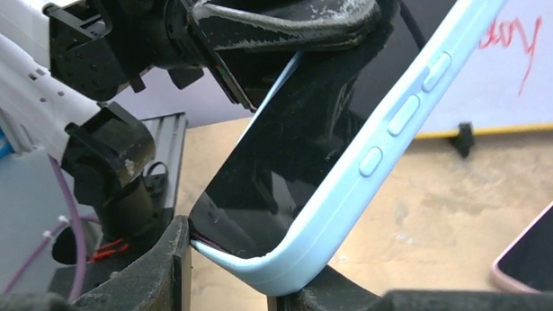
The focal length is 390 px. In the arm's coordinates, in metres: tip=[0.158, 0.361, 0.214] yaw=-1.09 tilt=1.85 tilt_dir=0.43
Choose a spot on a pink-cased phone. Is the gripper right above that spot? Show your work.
Pink-cased phone: pixel (503, 280)
Where the gripper would land: (232, 224)
Offset right in the picture ≈ 0.194 m
Offset up in the picture ≈ 0.104 m (measured parallel to the ground, though from here the point appears below the landing spot)
Picture right, in the arm's axes = (cos(yaw), sin(yaw)) = (cos(-1.09), sin(-1.09)) = (0.462, -0.887)
Picture up, in the arm's axes = (-sin(yaw), cos(yaw)) = (0.887, 0.462)
Move = offset right · picture right + offset up · picture up = 0.194 · (0.462, -0.887) + 0.104 · (0.887, 0.462) = (0.182, -0.124) m
New position = tip + move = (0.158, 0.361) + (0.182, -0.124) = (0.340, 0.237) m
Length of the move = √(0.182² + (-0.124)²) = 0.220 m
Lined up (within 0.02 m)? 0.220 ≥ 0.02, so no
